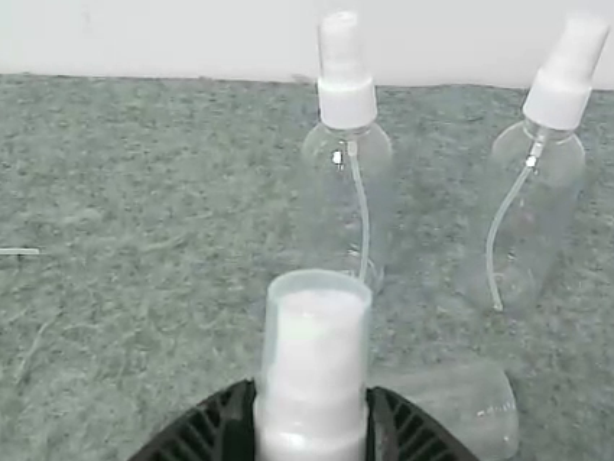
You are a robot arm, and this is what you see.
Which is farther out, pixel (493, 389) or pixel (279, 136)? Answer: pixel (279, 136)
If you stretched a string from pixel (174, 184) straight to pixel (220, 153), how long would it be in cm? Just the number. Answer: 3
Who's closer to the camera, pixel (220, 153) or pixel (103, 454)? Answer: pixel (103, 454)
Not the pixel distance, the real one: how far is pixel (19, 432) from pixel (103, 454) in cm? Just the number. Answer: 4
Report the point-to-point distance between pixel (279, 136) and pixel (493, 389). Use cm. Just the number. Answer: 20
